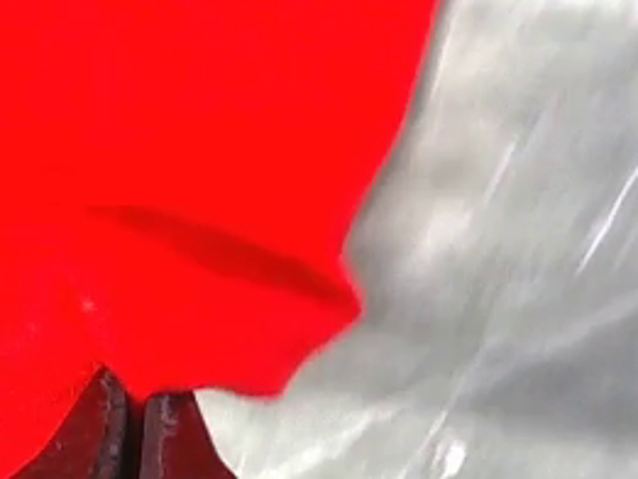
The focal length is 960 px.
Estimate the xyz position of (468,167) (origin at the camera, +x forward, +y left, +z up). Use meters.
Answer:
(0.189, -0.028, 0.014)

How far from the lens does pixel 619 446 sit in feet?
0.674

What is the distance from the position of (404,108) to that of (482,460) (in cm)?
7.7

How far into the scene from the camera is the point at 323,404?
205 mm

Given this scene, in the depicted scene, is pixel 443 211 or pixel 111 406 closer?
pixel 111 406

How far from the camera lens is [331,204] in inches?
7.23

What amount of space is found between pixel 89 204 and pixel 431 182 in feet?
0.215

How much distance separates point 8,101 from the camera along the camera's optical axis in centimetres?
17.5

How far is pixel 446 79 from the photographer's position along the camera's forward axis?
184 mm

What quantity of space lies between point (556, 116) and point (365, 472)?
8.4 cm

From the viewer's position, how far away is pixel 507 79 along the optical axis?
0.604 feet

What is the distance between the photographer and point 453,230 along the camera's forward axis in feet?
0.633

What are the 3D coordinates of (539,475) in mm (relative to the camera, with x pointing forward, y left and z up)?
(208, -45, -50)

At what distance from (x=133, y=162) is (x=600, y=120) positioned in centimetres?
8.6

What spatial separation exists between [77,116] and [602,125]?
0.318 ft

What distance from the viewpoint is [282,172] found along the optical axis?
7.10 inches

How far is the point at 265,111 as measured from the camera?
0.583 feet

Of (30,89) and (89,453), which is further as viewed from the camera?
(30,89)

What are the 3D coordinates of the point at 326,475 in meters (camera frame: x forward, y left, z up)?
(0.210, -0.001, -0.051)

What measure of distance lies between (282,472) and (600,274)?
7.7cm

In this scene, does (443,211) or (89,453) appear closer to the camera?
(89,453)
